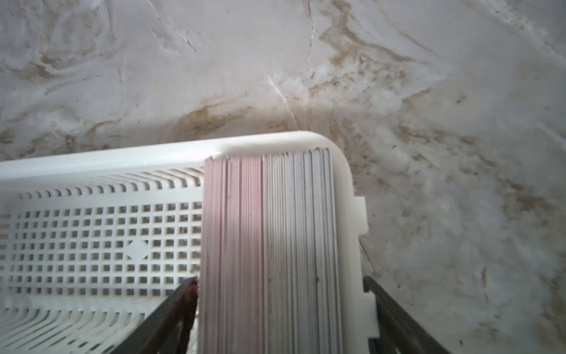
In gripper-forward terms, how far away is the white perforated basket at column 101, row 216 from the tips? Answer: About 5.3 cm.
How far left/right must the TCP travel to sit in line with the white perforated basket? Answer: 13.0 cm left.
